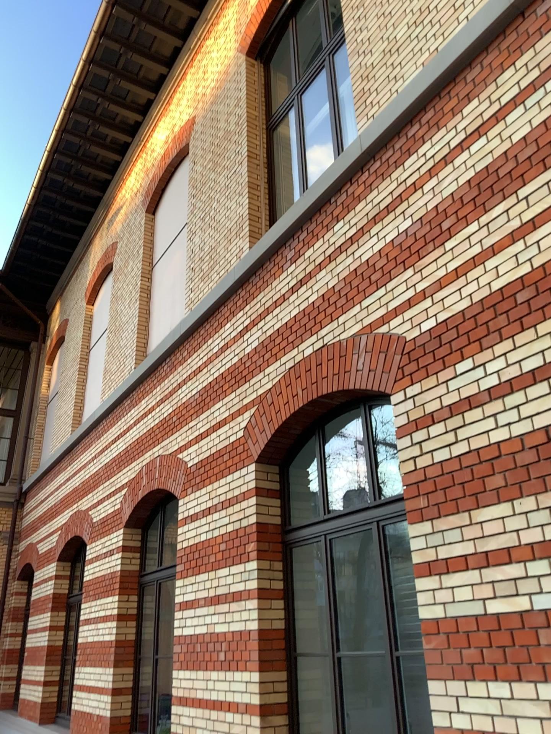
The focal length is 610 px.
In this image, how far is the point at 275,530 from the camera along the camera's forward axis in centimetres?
491

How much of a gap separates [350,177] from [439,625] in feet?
10.3

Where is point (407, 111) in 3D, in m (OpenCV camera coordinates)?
(0.92, -1.71, 4.20)

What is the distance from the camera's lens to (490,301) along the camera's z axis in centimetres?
325

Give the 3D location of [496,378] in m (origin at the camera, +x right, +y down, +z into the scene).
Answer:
(1.13, 0.10, 3.11)

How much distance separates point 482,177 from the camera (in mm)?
3475

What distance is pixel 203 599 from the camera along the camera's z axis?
4.93 m

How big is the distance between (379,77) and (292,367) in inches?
90.7

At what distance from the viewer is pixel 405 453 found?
11.9 feet

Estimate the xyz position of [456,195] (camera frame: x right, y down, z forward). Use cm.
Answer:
(108, -98, 363)

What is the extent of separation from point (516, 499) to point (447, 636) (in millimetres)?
799

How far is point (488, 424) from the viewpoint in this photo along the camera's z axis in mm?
3094

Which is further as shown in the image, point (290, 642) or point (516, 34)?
point (290, 642)

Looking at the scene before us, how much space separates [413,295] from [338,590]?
2.08 m

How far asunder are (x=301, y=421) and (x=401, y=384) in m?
1.21

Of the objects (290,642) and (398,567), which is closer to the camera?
(398,567)

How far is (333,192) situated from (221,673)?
3.82 meters

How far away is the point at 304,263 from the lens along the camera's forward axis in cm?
495

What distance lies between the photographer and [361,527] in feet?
13.6

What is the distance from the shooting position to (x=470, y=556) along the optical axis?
3.01m
